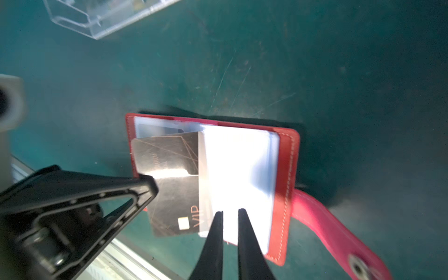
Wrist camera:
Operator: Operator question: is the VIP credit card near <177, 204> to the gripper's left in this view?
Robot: yes
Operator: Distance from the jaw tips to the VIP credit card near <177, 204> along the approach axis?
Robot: 3.0 centimetres
